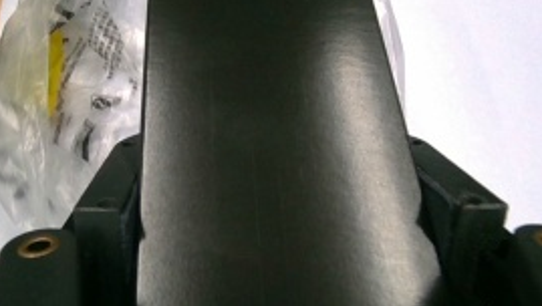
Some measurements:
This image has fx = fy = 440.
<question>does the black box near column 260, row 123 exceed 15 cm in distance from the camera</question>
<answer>no</answer>
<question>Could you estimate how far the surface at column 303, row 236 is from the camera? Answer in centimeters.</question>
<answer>Approximately 8.1 cm.</answer>
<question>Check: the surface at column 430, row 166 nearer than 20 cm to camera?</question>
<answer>yes</answer>
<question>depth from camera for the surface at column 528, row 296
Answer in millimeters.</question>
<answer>Roughly 66 mm.</answer>
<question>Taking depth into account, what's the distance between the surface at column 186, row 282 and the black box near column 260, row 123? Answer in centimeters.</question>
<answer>Just about 3.4 cm.</answer>
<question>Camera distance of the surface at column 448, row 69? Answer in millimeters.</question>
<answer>I'd say 363 mm.</answer>
